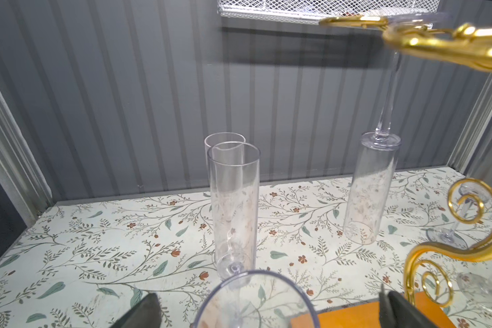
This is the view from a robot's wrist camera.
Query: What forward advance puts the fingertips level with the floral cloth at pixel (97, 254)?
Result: 23.9 cm or so.
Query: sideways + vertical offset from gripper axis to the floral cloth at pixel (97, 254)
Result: Move the gripper 30.2 cm left and 20.5 cm down.
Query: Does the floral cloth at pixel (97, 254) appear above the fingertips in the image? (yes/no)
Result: Yes.
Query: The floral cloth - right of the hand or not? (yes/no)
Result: no
